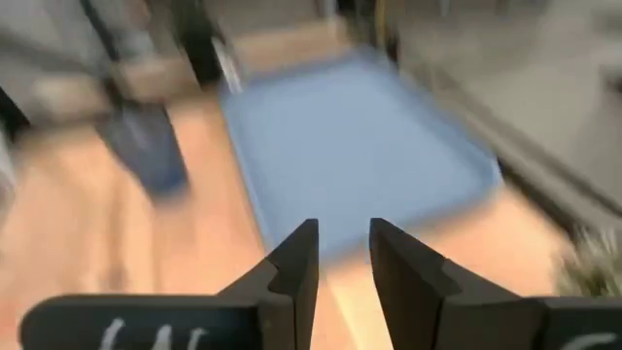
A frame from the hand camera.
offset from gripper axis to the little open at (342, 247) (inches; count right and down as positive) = 1.0, 6.1
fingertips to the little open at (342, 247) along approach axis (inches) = 8.8
